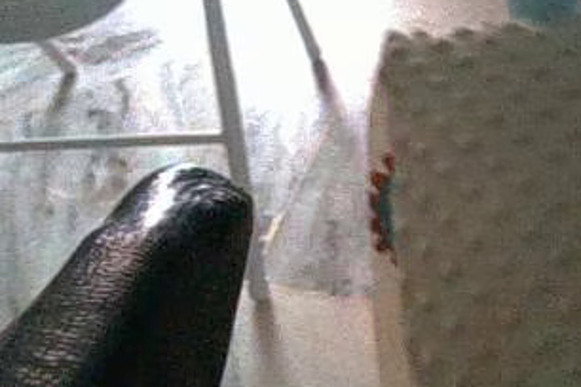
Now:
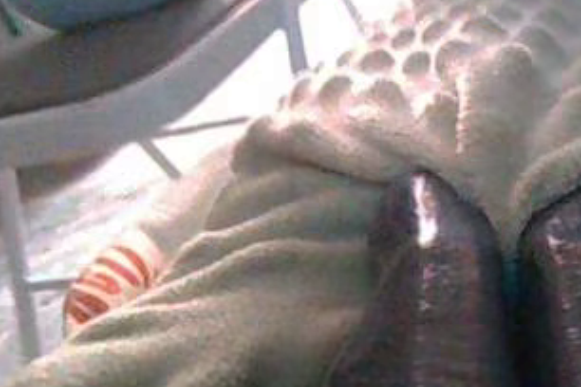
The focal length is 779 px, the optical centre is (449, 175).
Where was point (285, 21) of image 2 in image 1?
out of view
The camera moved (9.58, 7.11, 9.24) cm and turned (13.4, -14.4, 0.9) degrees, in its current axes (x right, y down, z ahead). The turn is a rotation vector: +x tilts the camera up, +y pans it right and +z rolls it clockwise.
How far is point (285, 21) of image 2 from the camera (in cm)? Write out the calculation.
Same point in image 1: out of view, so can't triangulate
Depth ≈ 70.8 cm
